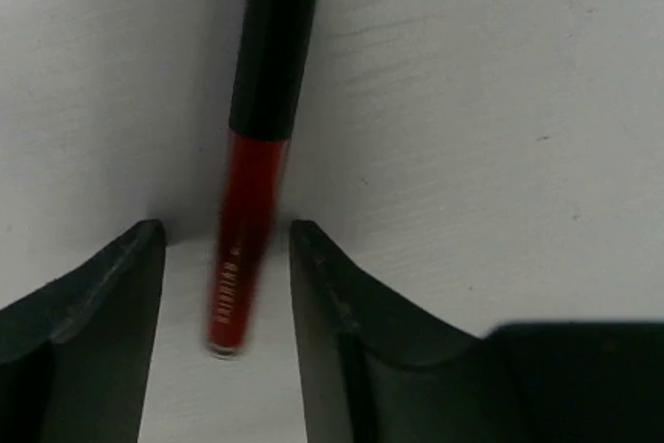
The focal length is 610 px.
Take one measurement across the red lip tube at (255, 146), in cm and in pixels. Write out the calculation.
Physical span ~ 1.2 cm
Endpoints: (232, 142), (286, 152)
Span in pixels = sqrt((286 - 232)**2 + (152 - 142)**2) = 55 px
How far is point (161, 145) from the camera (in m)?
0.137
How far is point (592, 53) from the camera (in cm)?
12.8
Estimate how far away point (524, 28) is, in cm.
12.5
